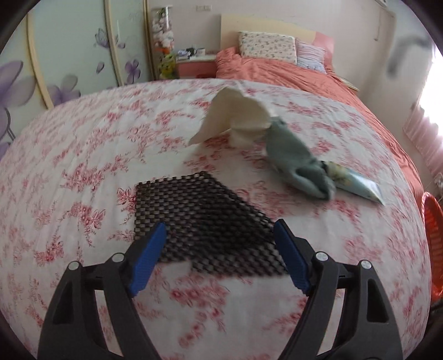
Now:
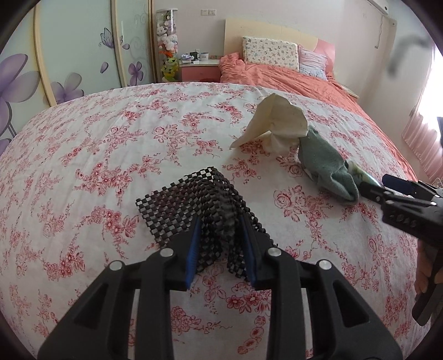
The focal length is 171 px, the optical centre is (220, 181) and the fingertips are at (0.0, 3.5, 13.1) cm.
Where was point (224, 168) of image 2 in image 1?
[184, 164]
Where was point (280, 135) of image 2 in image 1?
[240, 129]
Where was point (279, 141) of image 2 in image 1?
[240, 134]
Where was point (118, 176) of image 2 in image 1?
[93, 175]
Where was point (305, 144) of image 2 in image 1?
[269, 137]
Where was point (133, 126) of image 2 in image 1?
[112, 127]
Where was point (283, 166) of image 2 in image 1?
[247, 160]
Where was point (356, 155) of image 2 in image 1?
[340, 147]
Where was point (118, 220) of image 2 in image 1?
[90, 213]
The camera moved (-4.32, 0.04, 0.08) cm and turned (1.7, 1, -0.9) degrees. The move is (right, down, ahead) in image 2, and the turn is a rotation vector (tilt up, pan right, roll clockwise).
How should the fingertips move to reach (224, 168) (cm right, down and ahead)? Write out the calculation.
In image 1: (184, 164)
Lens distortion: small
Corrected for the turn = (184, 164) rotated by (-1.7, -1, 0.9) degrees = (181, 168)
Disparity in x = 181 - 224 = -43 px
Pixels from centre = 181 - 220 = -39 px
Depth = (focal length * move right - pixels from centre * move ahead) / disparity = (171 * (-4.32) - (-39) * 0.08) / (-43) = (-738.72 - (-3.12)) / (-43) = -735.6 / (-43) = 17.1 cm
Right of the camera = (x - centre x) * depth / focal length = (224 - 220) * 17.1 / 171 = 0.4 cm
Down from the camera = (y - centre y) * depth / focal length = (168 - 181) * 17.1 / 171 = -1.3 cm
Offset = (right, down, depth) - fingertips = (0.4, -1.3, 17.1) - (0.0, 3.5, 13.1) = (0.4, -4.8, 4.0) cm
Would the fingertips close on that exact spot? no
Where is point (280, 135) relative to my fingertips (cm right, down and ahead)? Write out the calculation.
In image 1: (240, 129)
Lens distortion: too large to triangulate
Depth by eye ~ 15.7 cm
Right of the camera ~ 5.8 cm
Down from the camera ~ -4.5 cm
Offset = (right, down, depth) - fingertips = (5.8, -4.5, 15.7) - (0.0, 3.5, 13.1) = (5.8, -8.0, 2.6) cm
Would the fingertips close on that exact spot? no
